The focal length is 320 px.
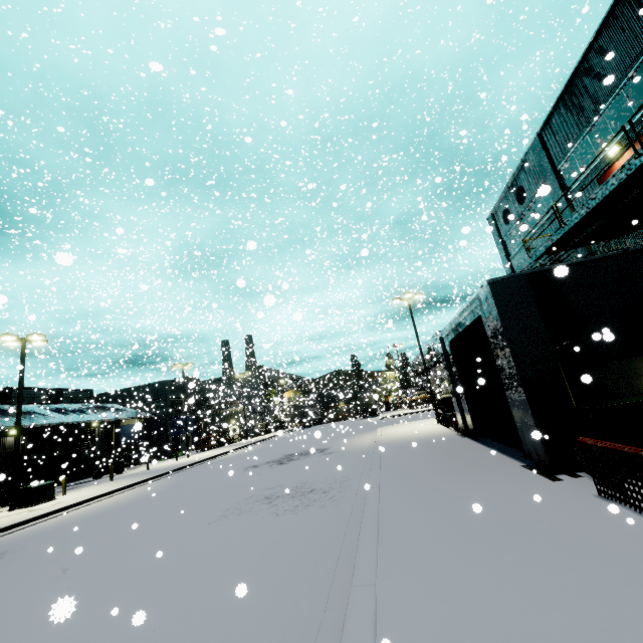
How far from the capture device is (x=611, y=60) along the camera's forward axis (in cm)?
1279

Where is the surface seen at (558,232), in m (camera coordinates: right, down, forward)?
(9.77, -3.67, 13.27)

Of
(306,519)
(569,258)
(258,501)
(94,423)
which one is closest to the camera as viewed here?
(306,519)

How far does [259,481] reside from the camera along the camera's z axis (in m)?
14.6

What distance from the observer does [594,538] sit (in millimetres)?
4484

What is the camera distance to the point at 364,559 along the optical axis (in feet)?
16.4

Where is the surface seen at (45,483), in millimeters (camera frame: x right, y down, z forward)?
(-16138, 9494, 18812)

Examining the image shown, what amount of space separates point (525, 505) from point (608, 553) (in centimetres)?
201

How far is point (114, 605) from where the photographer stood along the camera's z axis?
18.4ft

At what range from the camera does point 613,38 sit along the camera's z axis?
12.5 m

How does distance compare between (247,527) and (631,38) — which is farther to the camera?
(631,38)

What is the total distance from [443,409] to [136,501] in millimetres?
16972

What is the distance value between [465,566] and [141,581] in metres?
6.19

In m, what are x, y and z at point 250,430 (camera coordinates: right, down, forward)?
(-10.89, 16.76, 49.44)

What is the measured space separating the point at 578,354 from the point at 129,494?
21412 millimetres

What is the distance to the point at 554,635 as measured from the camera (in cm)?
296

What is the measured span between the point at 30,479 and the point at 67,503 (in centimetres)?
1858

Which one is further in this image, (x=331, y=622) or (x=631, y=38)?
(x=631, y=38)

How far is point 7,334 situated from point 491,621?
84.3 ft

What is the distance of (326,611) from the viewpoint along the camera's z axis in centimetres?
425

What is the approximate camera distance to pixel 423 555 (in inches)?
191

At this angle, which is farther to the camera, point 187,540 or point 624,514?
point 187,540

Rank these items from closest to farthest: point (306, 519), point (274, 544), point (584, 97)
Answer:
1. point (274, 544)
2. point (306, 519)
3. point (584, 97)
